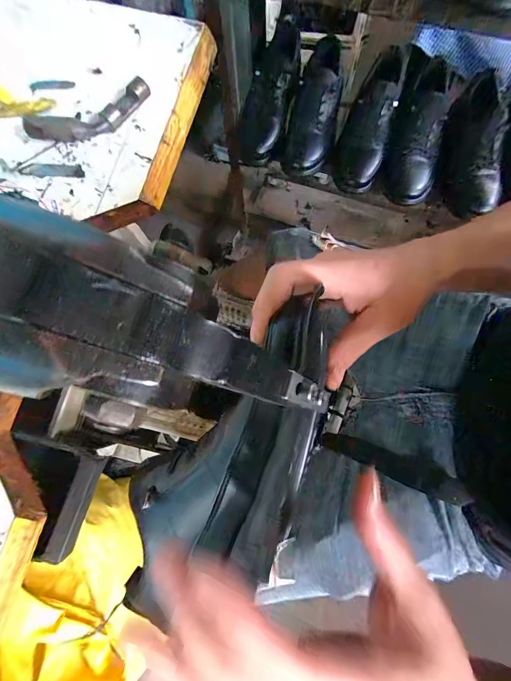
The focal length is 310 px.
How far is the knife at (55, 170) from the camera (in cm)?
39.4
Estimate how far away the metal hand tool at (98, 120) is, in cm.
39.8
